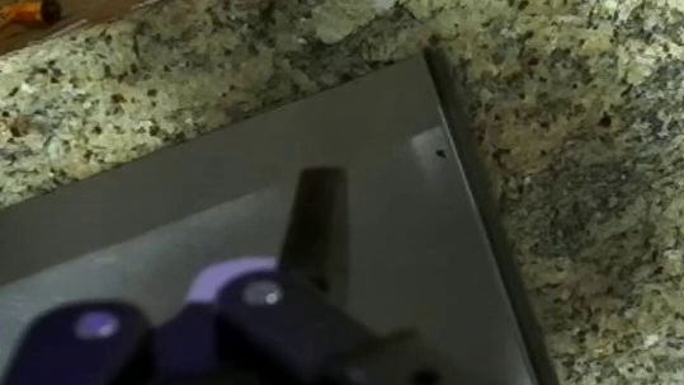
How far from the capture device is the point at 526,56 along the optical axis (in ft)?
2.143

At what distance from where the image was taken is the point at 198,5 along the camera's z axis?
0.630m

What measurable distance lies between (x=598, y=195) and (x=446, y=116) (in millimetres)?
150

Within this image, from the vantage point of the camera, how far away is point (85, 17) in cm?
139.6

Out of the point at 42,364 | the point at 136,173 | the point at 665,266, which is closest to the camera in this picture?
the point at 42,364

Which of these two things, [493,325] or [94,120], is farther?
[493,325]

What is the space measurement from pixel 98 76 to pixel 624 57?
1.212ft

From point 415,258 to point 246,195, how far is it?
0.162m

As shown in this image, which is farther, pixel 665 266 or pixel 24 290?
pixel 24 290

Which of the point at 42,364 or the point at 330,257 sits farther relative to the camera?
the point at 330,257

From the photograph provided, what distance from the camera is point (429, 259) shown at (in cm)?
84.9

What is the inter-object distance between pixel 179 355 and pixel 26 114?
564 mm

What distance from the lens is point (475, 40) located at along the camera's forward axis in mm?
647

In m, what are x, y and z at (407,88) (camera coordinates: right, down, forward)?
(0.056, -0.088, 0.781)

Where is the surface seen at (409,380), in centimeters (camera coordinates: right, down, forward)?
(0.7, 1.8, 9.3)

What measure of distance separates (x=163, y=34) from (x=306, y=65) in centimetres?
9.8

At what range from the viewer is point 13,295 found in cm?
84.1

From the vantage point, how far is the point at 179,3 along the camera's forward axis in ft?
2.065

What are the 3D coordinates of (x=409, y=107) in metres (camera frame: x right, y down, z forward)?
(0.058, -0.073, 0.789)

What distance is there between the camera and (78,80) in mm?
638

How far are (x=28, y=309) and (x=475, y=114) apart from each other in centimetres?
43.5

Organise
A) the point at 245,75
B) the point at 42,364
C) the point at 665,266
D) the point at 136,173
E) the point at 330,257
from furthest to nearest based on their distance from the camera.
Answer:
the point at 136,173 > the point at 665,266 > the point at 245,75 > the point at 330,257 > the point at 42,364

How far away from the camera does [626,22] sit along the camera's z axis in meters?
0.651
